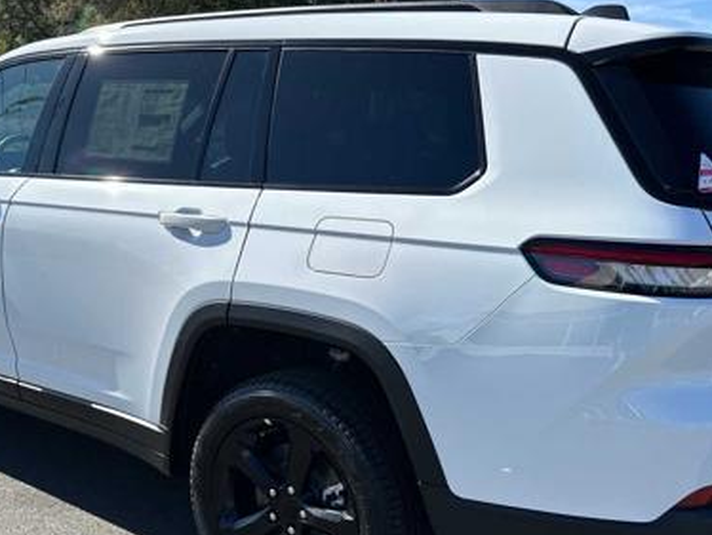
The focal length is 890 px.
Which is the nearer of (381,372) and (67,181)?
(381,372)

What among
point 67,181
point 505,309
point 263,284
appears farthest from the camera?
point 67,181

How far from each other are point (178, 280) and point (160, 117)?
683 millimetres

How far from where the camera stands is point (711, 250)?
2.21 m

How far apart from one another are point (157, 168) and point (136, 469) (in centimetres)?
176

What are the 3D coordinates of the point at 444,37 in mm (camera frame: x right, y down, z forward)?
(257, -672, 2670)

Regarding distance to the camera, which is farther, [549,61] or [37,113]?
[37,113]

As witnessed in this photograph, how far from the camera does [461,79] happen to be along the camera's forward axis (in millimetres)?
2608

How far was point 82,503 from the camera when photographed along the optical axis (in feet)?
12.5

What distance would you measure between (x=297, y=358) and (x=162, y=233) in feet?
2.07

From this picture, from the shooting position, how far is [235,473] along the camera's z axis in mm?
2948

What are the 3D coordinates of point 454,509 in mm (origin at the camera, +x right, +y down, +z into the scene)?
(274, 676, 2458)

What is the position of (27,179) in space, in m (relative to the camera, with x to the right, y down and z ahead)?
(-1.32, -0.35, 3.55)

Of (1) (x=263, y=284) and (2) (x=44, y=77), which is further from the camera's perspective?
(2) (x=44, y=77)

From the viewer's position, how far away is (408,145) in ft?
8.69

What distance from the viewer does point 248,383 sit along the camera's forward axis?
114 inches

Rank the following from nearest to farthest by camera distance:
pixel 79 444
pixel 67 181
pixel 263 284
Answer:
pixel 263 284 → pixel 67 181 → pixel 79 444

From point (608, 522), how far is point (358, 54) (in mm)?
1579

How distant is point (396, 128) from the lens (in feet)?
8.84

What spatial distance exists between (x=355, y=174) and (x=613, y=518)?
122cm

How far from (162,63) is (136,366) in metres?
1.13

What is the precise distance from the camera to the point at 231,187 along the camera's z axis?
9.67 feet

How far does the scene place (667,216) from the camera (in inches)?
87.7
